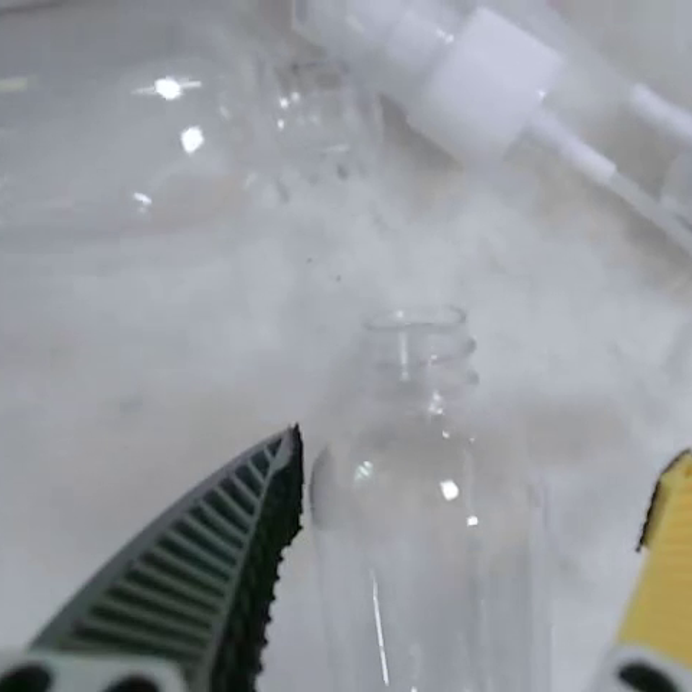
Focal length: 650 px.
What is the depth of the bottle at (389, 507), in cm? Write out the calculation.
Real span ≈ 4.6 cm
Opposite edges: (313, 515), (531, 493)
Apparent span = √((531 − 313)² + (515 − 493)²) = 219 px
Depth = focal length × real span ÷ apparent span = 650 × 4.6 ÷ 219 = 13.7 cm
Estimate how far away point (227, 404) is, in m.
0.14
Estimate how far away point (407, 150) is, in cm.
12.7
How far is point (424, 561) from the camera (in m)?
0.13
